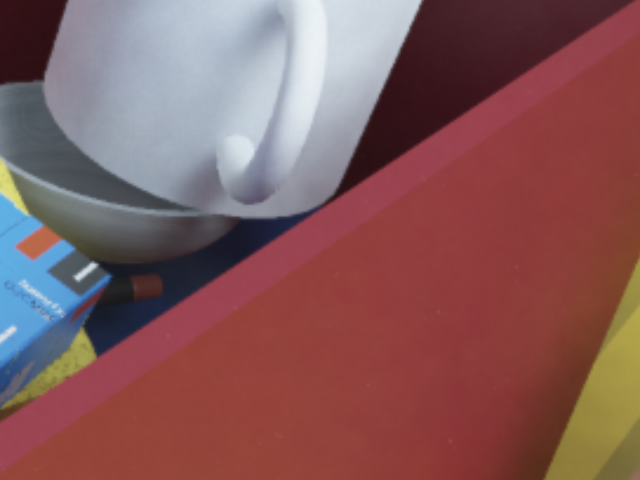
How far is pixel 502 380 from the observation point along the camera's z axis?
51.4 cm

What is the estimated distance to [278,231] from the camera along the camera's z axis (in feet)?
1.898

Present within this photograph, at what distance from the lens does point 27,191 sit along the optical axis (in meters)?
0.484

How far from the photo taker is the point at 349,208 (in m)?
0.371

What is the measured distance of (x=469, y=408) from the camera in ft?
1.648

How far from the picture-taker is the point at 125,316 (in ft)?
1.749
